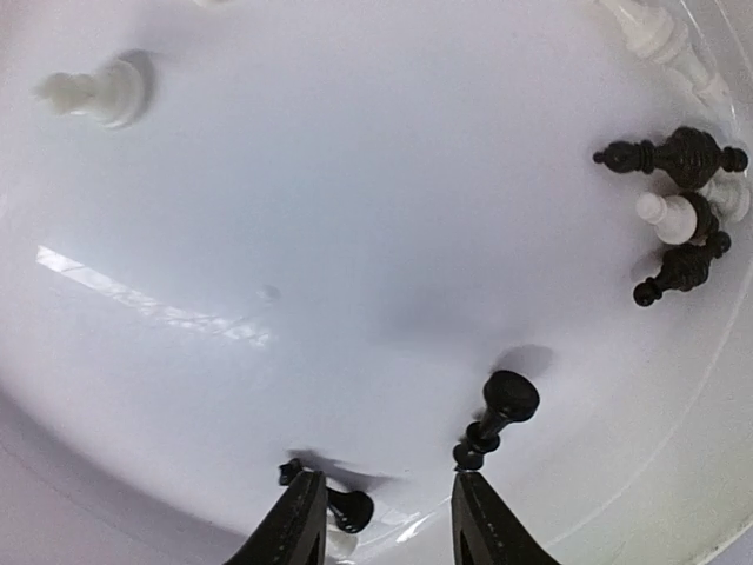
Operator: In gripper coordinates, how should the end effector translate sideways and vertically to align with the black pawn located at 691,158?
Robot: Right: 9.4 centimetres and up: 8.4 centimetres.
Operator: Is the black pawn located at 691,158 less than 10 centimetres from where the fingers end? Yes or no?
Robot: No.
